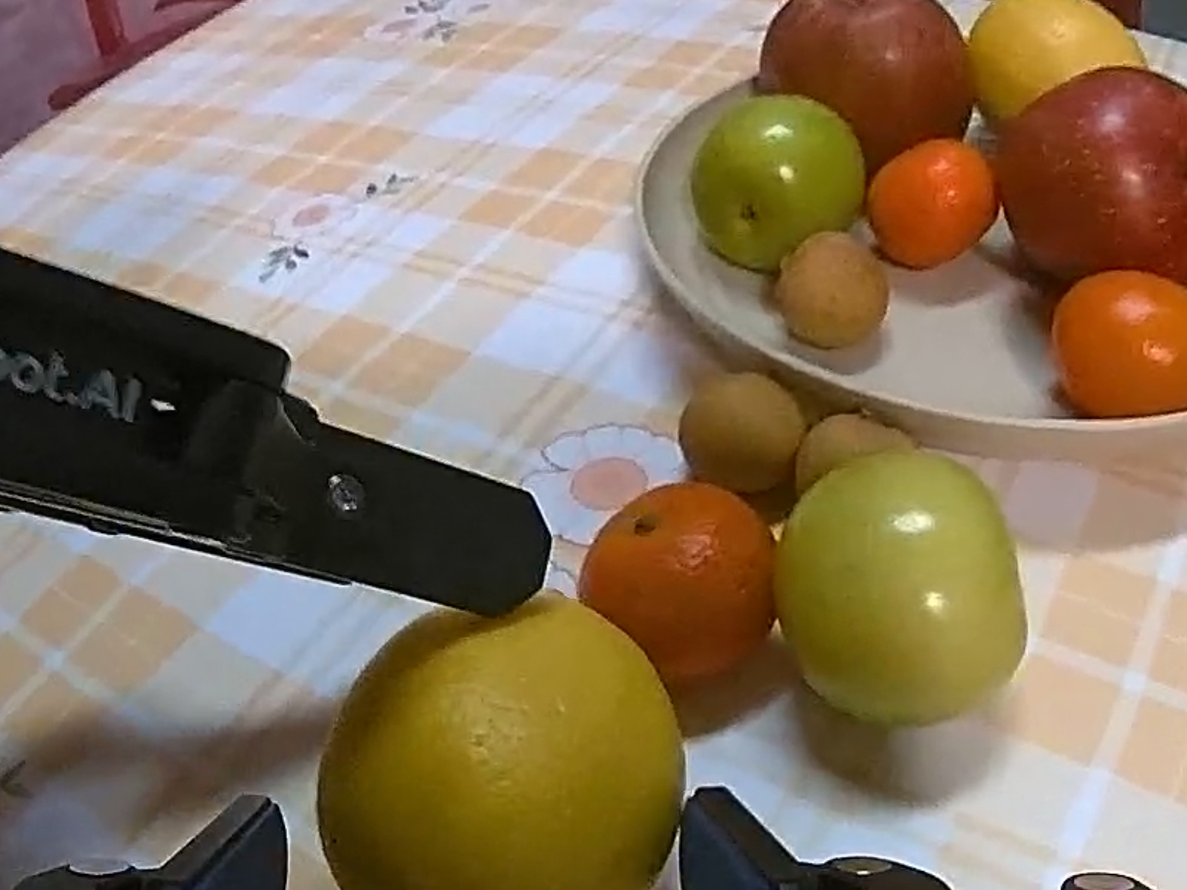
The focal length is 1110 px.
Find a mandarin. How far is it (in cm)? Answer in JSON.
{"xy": [678, 581], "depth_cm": 19.0}
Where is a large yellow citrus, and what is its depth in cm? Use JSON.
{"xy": [501, 782], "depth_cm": 12.9}
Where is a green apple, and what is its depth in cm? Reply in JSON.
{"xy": [899, 589], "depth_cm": 16.8}
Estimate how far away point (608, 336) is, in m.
0.287
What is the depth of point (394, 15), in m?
0.500
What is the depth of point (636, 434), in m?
0.259
